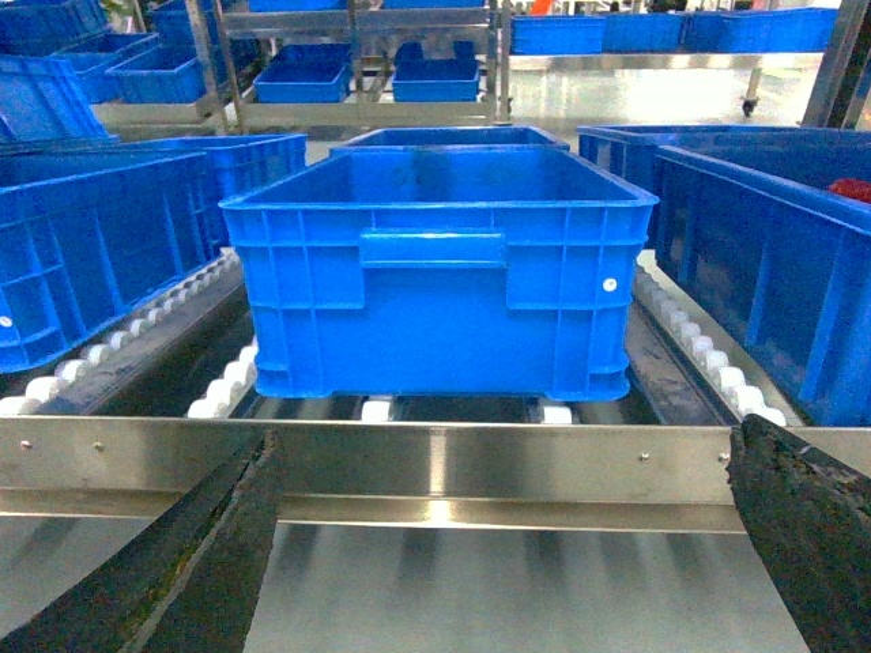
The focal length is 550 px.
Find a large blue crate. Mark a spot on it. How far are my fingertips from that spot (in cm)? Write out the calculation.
Where the fingertips would meet: at (494, 460), depth ≈ 10.1 cm
Large blue crate: at (415, 271), depth ≈ 40.0 cm
Forward = object depth - fingertip depth = 40.0 - 10.1 = 29.9 cm
Right of the fingertips ≈ -3.1 cm
Down from the fingertips ≈ -7.2 cm
Straight-line distance = sqrt(forward^2 + right^2 + down^2) = sqrt(29.9^2 + (-3.1)^2 + (-7.2)^2) = 30.9 cm
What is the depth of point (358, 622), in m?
0.61
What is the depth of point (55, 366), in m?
0.55
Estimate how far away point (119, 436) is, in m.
0.41
